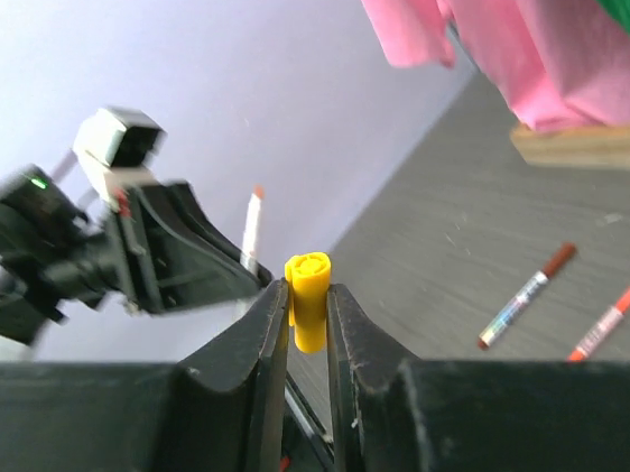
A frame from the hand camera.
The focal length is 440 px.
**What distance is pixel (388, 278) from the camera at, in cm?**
64.8 cm.

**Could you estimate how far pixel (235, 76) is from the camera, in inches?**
29.3 in.

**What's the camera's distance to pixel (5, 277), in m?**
0.378 m.

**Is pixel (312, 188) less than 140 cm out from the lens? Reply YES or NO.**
YES.

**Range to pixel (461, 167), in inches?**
27.3 in.

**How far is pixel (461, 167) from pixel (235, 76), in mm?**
401 mm.

